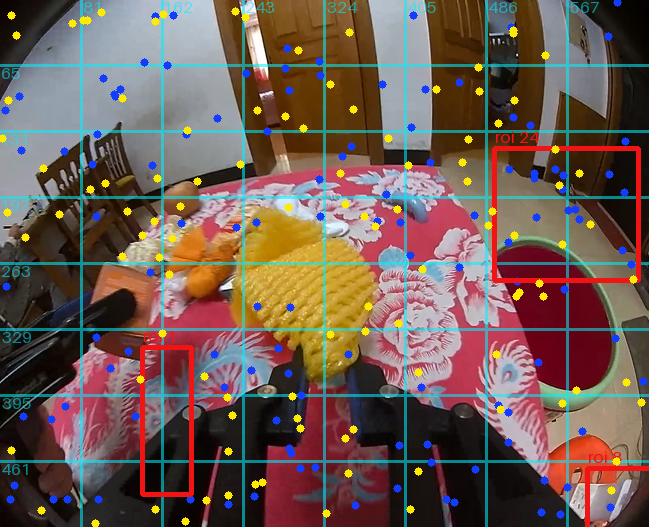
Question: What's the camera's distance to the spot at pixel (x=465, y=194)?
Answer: Approx. 131.5 cm.

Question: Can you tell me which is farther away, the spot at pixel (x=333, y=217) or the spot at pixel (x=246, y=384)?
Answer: The spot at pixel (x=333, y=217).

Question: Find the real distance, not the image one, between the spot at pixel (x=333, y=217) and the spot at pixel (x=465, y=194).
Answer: Approx. 140.1 cm.

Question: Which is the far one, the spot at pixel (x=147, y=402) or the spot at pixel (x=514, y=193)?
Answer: The spot at pixel (x=514, y=193).

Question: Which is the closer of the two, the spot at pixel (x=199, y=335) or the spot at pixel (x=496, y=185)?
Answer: The spot at pixel (x=199, y=335).

